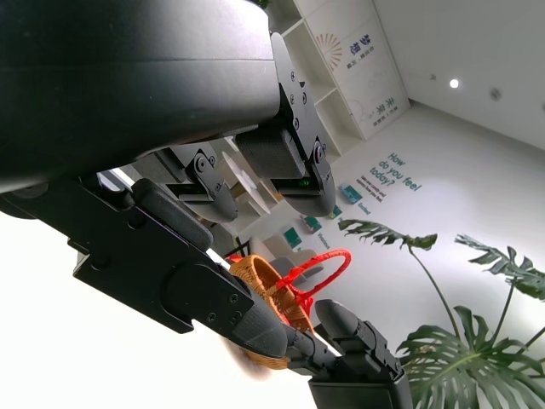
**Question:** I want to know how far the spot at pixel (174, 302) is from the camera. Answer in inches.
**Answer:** 3.8 in.

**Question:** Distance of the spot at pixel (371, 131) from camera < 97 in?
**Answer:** No.

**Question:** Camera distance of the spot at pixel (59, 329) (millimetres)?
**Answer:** 269 mm.

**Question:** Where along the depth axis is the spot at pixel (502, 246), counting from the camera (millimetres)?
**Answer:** 2487 mm.

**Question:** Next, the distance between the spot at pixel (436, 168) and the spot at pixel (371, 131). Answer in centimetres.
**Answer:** 99.6 cm.

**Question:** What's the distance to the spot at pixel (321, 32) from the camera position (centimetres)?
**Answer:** 334.3 cm.

